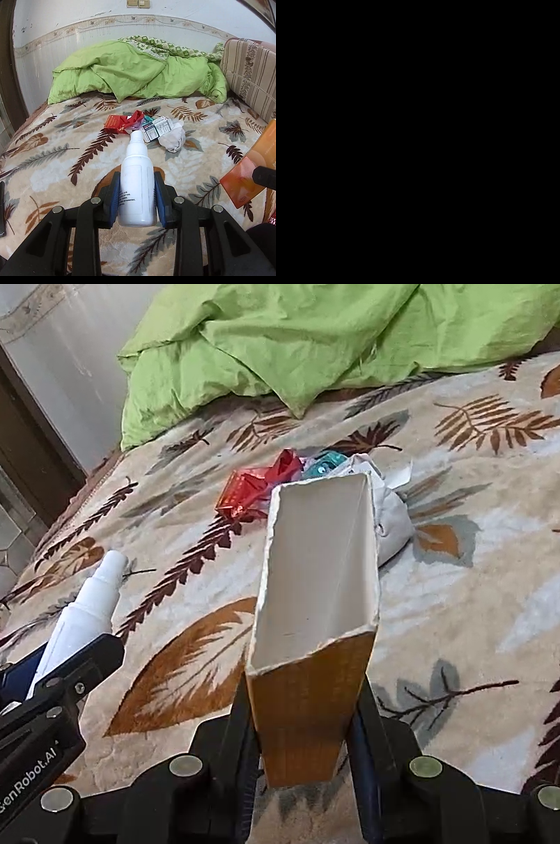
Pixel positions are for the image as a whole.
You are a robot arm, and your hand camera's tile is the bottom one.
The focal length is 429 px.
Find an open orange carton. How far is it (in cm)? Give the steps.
Pixel: (317, 634)
Edges: (255, 618), (375, 639)
Span in pixels = √((375 - 255)² + (639 - 618)²) = 122 px
Actual span ≈ 2.3 cm
Depth = focal length · actual span / span in pixels = 429 · 2.3 / 122 = 8.1 cm
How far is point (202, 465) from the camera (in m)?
0.65
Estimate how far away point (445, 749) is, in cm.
20.7
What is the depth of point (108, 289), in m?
0.89
